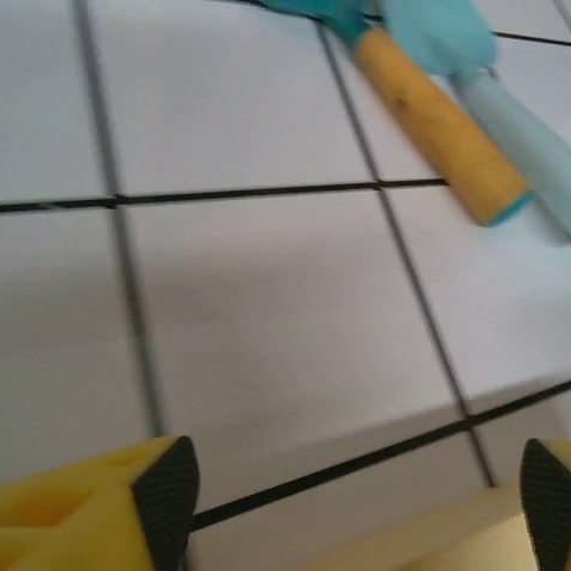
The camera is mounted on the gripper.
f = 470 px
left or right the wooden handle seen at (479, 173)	Right.
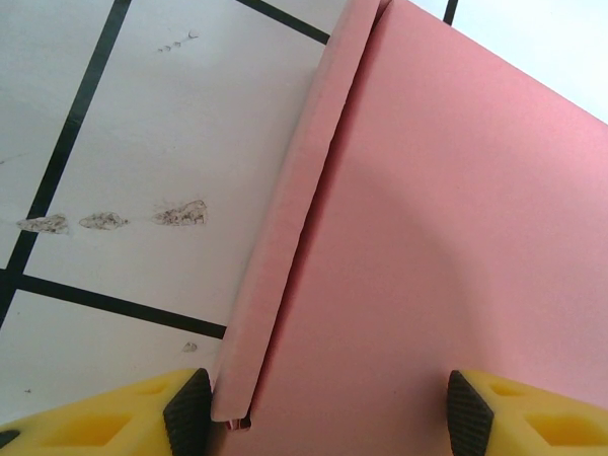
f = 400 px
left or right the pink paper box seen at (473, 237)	Right.
